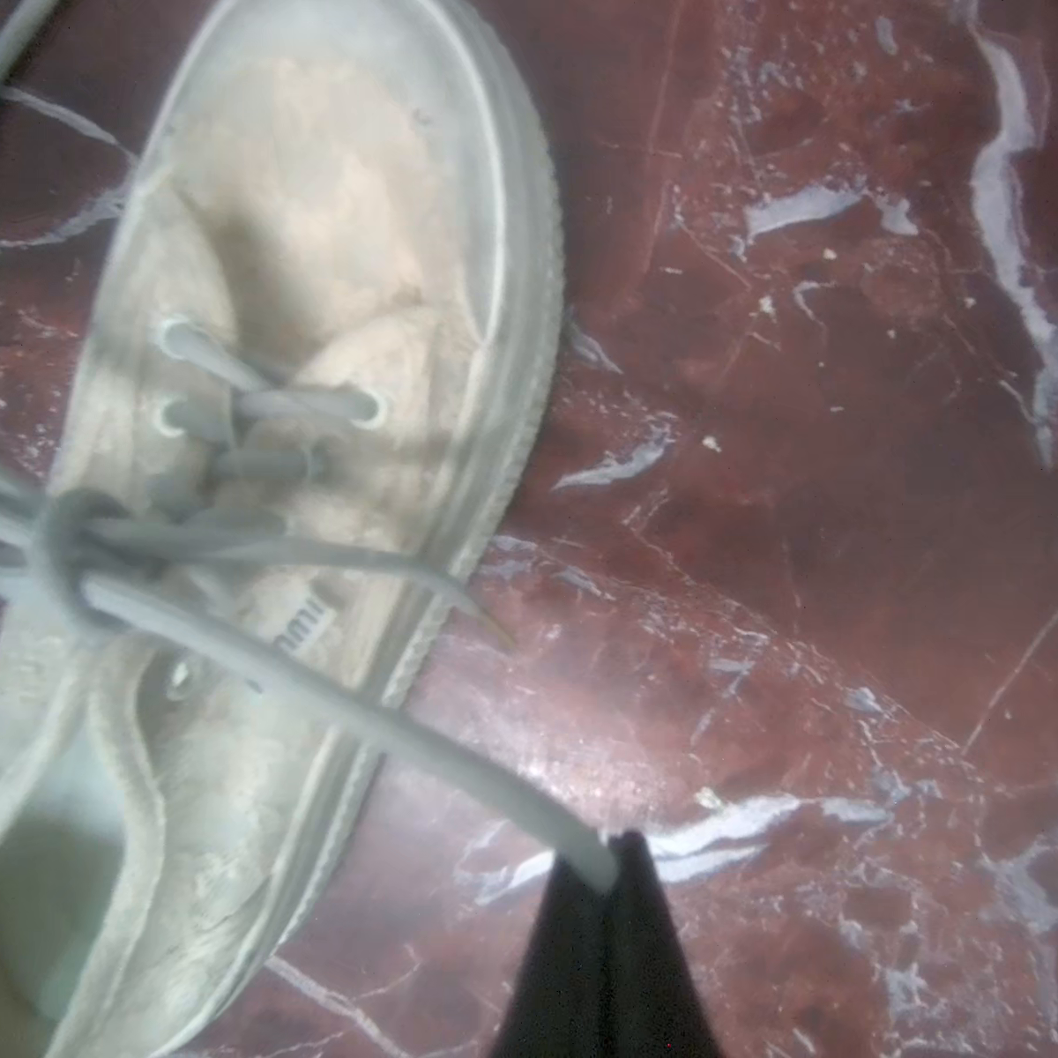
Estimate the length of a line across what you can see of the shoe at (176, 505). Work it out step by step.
Real span ~ 17.9 cm
Edge pixels: (146, 149), (220, 1008)
Span in the image = sqrt((220 - 146)**2 + (1008 - 149)**2) = 862 px
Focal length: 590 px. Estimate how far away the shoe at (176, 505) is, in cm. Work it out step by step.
Distance from the camera = focal length * real span / span in the image = 590 * 17.9 / 862 = 12.3 cm
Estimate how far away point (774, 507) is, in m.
0.177
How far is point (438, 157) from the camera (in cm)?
12.1
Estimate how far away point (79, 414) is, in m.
0.128
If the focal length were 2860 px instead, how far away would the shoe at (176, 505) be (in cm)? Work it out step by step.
Distance from the camera = focal length * real span / span in the image = 2860 * 17.9 / 862 = 59.4 cm
